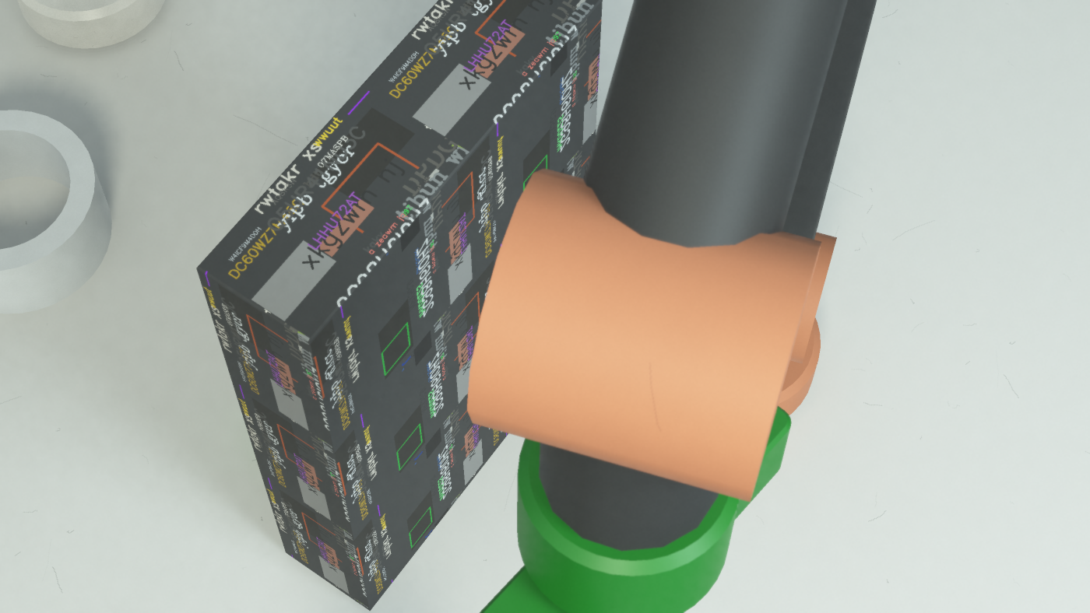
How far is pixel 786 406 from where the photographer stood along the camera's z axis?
102.5cm

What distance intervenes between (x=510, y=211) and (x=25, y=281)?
33.4 cm

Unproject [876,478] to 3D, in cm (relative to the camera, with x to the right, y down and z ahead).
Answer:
(17.5, 9.1, 102.9)

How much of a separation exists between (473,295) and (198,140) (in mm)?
327

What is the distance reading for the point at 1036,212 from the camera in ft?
3.631

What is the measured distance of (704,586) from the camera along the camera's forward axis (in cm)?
55.0

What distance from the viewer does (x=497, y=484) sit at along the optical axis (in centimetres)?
102.7

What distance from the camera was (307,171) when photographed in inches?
29.91

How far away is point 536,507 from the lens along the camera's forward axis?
53.0cm

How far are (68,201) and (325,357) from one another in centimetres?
35.7

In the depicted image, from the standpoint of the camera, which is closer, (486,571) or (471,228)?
(471,228)

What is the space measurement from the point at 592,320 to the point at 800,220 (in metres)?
0.475

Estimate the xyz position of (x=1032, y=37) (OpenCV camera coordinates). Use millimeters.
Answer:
(292, -161, 1164)

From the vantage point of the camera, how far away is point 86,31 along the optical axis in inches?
44.77

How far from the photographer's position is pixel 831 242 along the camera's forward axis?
0.959 meters

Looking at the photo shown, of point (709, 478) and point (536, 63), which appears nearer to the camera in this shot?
point (709, 478)

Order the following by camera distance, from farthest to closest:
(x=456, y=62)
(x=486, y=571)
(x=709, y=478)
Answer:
1. (x=486, y=571)
2. (x=456, y=62)
3. (x=709, y=478)

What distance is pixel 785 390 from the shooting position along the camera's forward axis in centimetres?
101.5

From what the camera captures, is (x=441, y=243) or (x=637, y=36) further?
(x=441, y=243)

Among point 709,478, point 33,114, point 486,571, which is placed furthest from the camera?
point 33,114

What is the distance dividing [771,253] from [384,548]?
1.748 ft

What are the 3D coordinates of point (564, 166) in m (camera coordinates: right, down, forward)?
(0.009, -0.063, 0.875)

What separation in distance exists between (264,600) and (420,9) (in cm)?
38.0
